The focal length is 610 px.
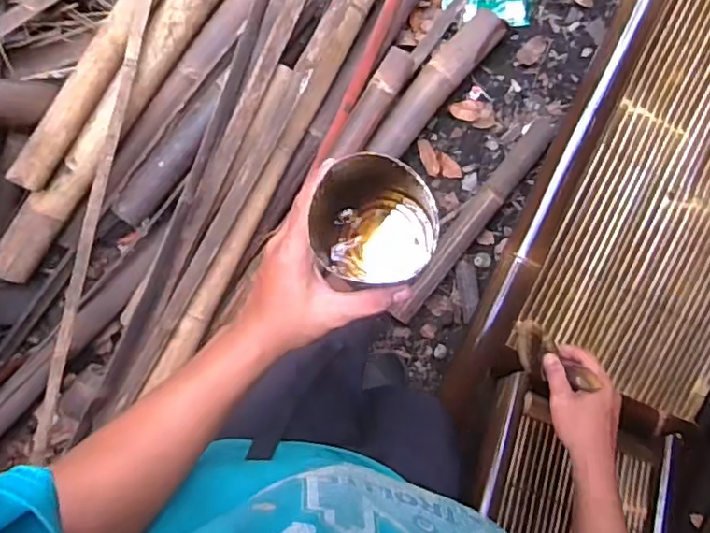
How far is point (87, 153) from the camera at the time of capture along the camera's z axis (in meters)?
1.23

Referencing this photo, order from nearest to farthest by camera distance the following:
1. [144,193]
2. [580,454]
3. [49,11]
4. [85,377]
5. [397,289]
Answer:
[397,289] → [580,454] → [49,11] → [144,193] → [85,377]

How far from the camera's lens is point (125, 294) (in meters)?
1.42

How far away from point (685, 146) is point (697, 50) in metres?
0.17

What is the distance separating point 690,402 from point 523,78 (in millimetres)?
801

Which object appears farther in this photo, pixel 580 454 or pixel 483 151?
pixel 483 151

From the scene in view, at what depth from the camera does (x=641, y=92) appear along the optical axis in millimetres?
1020

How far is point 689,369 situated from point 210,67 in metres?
1.10

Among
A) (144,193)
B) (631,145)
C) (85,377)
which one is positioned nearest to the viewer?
(631,145)

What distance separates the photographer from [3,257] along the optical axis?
1292 millimetres

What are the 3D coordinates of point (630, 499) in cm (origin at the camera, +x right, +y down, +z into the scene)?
(50.7, 43.1, 106.4)

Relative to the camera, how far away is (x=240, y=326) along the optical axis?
506 millimetres

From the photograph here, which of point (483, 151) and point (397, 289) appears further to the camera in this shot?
point (483, 151)

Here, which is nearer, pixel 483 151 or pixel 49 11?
pixel 49 11

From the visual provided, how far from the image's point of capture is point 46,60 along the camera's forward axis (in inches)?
47.75

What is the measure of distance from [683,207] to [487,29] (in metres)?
0.58

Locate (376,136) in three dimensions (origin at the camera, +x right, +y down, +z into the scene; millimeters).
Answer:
(50, -276, 1310)

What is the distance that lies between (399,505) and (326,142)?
3.240 feet

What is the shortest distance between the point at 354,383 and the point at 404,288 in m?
0.38

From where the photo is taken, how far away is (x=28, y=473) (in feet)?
1.15

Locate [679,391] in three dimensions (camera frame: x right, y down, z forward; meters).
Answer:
(0.634, 0.245, 1.115)

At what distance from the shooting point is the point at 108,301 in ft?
4.64

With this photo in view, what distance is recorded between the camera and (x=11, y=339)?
1391 mm
